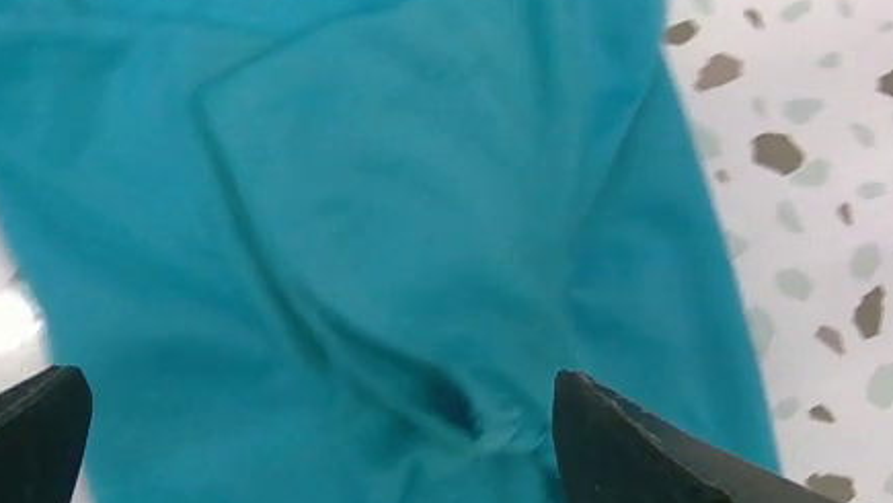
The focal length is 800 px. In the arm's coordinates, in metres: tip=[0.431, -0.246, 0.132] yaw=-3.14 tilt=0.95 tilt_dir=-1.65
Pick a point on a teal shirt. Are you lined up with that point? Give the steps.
Teal shirt: pixel (319, 212)
Going straight down, the gripper lands at: (290, 365)
Error right in the image ≈ 0.008 m
Error up in the image ≈ 0.049 m
Image right, in the arm's axes = (cos(yaw), sin(yaw)) = (cos(-3.14), sin(-3.14)) = (-1.000, -0.002)
Image up, in the arm's axes = (-sin(yaw), cos(yaw)) = (0.002, -1.000)
Move = error right × image right + error up × image up = 0.008 × (-1.000, -0.002) + 0.049 × (0.002, -1.000) = (-0.008, -0.049) m
Goal = tip + move = (0.431, -0.246) + (-0.008, -0.049) = (0.423, -0.295) m
Distance to move = √((-0.008)² + (-0.049)²) = 0.050 m
Lined up (within 0.02 m)? 0.050 ≥ 0.02, so no
